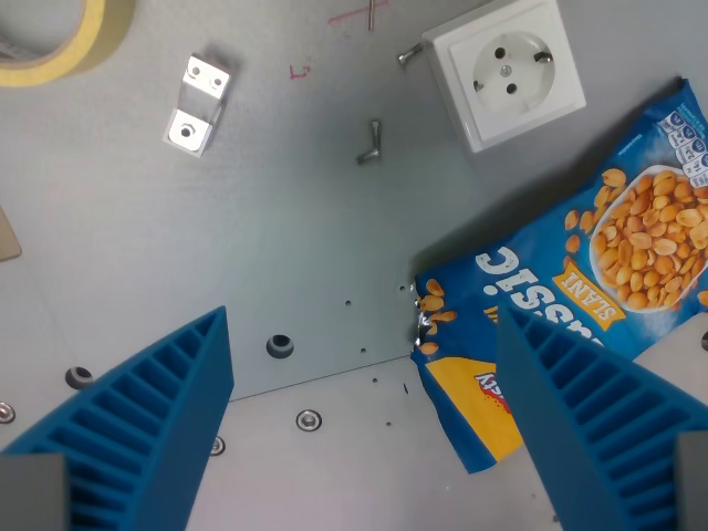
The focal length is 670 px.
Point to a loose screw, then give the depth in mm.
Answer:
(375, 129), 391 mm

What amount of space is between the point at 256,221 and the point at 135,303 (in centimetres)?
9.8

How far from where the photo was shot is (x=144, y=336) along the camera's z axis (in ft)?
1.460

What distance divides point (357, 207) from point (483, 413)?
0.153 metres

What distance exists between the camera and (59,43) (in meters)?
0.371

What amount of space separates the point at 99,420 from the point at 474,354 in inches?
12.83

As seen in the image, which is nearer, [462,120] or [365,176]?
[462,120]

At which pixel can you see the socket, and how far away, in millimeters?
(507, 69), 351 millimeters

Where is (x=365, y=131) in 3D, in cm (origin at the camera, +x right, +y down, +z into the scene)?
(0.5, -8.3, 39.3)

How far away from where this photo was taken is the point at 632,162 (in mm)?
376

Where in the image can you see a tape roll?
[55,44]

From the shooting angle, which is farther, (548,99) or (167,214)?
(167,214)

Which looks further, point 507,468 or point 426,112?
point 507,468

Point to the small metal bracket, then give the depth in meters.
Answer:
(197, 105), 0.363 meters

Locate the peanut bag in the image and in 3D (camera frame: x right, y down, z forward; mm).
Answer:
[597, 288], at (141, 9, 394)

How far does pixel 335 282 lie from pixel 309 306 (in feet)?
0.081

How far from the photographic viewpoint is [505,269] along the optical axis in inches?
14.98

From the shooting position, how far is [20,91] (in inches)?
14.98

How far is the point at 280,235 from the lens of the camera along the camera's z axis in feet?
1.373

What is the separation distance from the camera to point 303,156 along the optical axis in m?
0.399

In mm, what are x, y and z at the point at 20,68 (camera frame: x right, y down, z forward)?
(-167, -101, 334)

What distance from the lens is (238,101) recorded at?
0.385 m
